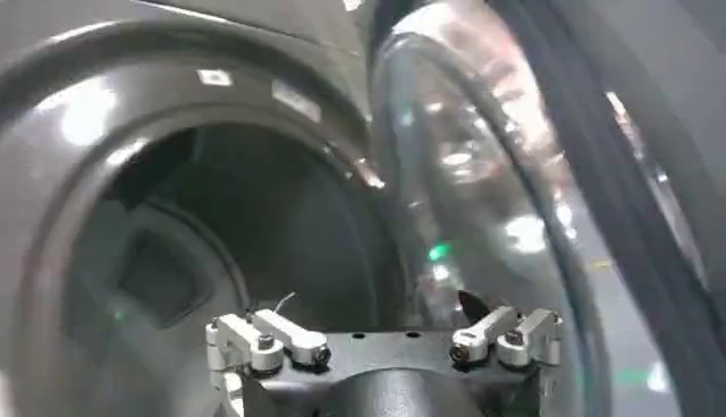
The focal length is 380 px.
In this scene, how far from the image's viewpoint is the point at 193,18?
15.10 inches

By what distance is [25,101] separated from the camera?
27.3 centimetres

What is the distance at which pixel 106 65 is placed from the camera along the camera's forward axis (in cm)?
32.4

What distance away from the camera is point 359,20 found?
0.731 metres

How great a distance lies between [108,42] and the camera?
318 millimetres

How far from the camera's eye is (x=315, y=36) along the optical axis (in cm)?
54.5

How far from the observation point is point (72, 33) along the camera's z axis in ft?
0.957
